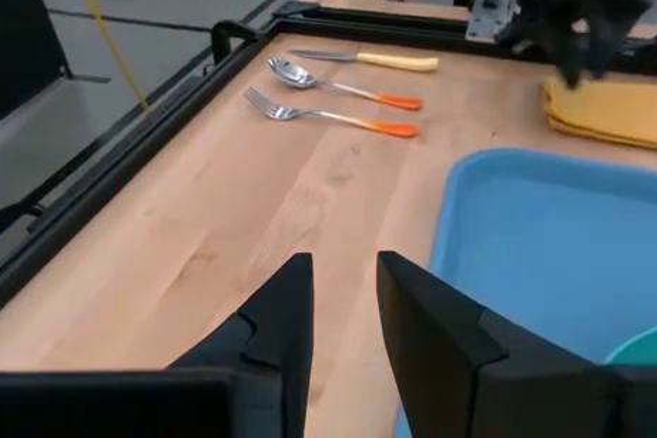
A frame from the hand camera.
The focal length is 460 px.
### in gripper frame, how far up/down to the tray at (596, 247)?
down by 0.120 meters

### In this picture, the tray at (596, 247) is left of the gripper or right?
right

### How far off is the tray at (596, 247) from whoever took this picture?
roughly 0.375 meters

